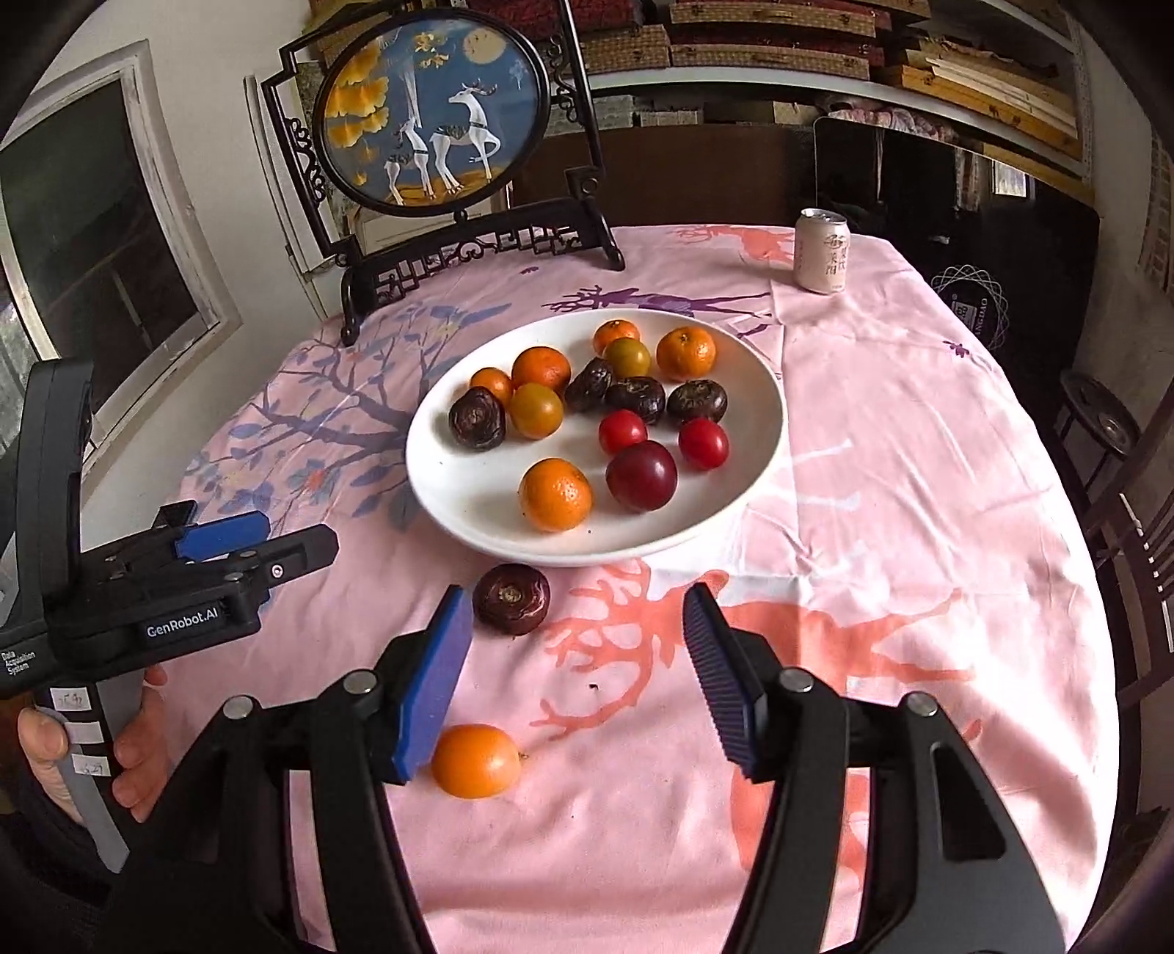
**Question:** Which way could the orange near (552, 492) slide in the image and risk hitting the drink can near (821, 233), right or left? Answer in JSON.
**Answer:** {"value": "right"}

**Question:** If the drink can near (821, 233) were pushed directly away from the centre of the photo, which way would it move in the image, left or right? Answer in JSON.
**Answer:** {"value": "right"}

